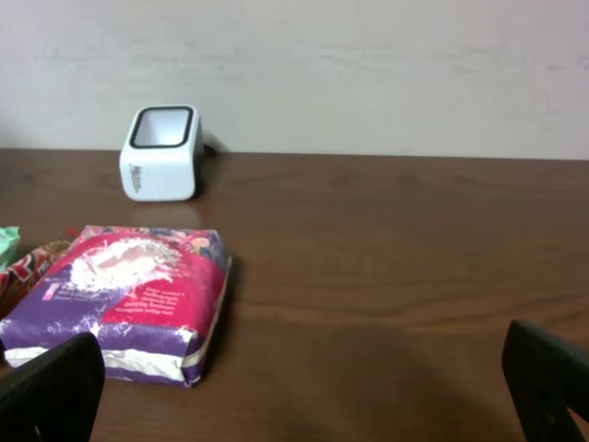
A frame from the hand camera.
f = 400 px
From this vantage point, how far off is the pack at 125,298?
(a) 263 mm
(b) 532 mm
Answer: a
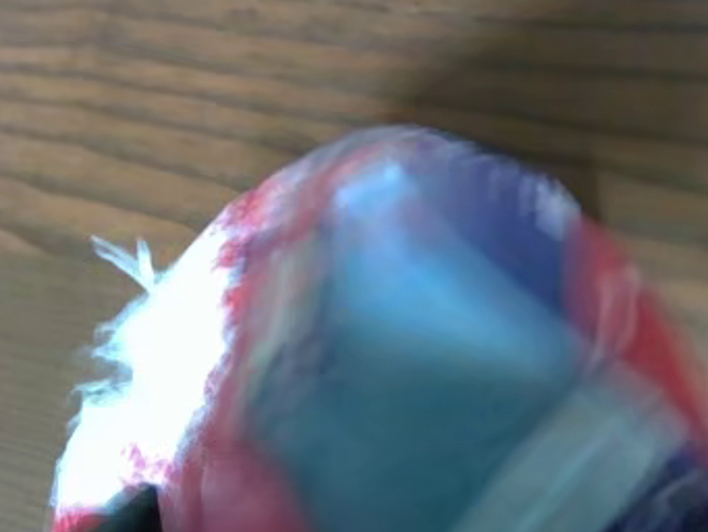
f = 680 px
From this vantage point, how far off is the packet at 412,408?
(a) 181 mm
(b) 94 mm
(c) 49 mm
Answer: b
